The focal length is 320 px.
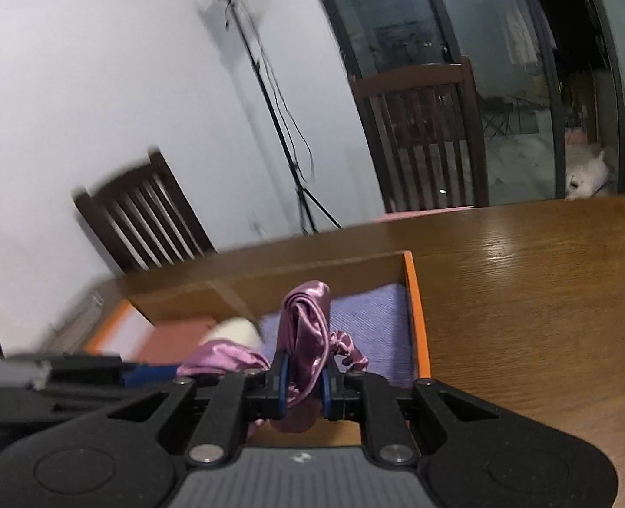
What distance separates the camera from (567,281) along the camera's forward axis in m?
0.245

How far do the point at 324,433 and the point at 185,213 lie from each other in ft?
3.275

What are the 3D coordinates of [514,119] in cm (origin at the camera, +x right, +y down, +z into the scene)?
(118.6, -81.8, 151.1)

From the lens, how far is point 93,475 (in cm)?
3.7

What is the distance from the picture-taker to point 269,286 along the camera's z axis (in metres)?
0.303

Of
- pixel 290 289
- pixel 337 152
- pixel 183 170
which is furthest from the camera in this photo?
pixel 337 152

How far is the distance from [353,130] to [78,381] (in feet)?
5.586

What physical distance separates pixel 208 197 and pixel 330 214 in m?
0.812

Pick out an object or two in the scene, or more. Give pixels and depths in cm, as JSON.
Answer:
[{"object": "wooden table", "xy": [541, 282], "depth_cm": 25.9}]

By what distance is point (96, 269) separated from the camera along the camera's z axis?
2.443 ft

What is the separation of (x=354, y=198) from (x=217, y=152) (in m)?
0.819

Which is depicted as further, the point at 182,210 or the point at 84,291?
the point at 182,210

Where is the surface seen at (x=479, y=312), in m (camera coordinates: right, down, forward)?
(0.151, 0.050, 0.260)

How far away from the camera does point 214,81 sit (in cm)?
142.0

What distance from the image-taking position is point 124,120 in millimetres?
879

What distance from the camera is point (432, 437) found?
65 millimetres

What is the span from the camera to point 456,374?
0.707ft

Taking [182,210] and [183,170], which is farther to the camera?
[183,170]
